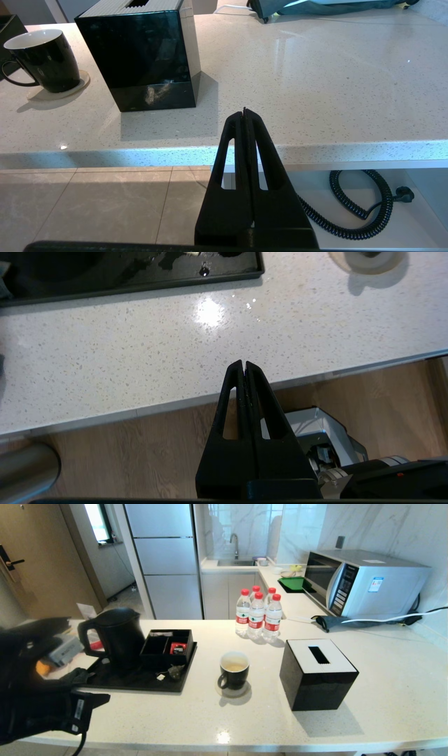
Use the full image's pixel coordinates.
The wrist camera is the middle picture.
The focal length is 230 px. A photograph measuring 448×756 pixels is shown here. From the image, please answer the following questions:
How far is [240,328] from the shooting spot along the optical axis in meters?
0.306

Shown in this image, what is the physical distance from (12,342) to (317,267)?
0.422 metres

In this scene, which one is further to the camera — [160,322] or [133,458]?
[133,458]

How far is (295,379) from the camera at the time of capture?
1.026ft

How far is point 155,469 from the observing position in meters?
1.063

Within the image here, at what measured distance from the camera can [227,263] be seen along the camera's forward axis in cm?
30.6

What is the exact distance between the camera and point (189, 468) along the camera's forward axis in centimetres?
107.4

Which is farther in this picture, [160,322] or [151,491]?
[151,491]

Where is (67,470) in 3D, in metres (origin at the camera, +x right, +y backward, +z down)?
(-0.733, -1.039, 0.413)

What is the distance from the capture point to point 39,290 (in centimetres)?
28.8

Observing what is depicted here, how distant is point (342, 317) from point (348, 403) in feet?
3.295

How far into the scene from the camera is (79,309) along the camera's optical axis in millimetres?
297

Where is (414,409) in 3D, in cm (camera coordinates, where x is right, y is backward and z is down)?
(100.9, -119.7, 14.4)

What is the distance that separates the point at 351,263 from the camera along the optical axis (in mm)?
321

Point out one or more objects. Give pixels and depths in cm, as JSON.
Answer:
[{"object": "counter", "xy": [140, 357], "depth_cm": 29.7}]

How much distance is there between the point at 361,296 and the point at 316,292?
66 mm

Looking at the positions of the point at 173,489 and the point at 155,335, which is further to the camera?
the point at 173,489

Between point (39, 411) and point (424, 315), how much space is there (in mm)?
542
